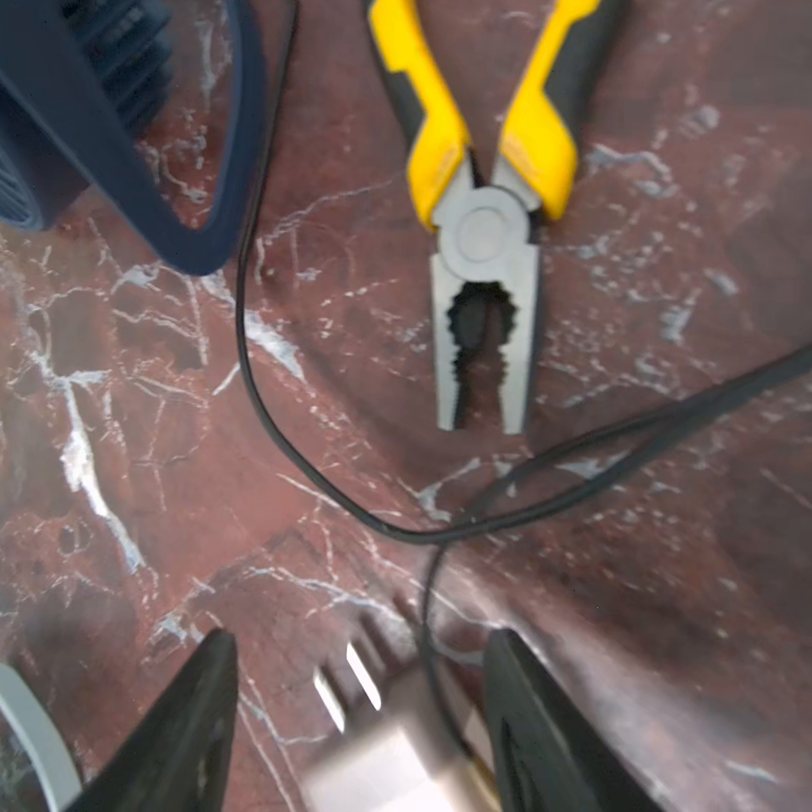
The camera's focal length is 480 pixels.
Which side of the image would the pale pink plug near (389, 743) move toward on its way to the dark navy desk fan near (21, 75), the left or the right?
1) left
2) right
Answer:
1
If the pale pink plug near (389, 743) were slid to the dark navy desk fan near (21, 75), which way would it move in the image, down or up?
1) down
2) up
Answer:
2
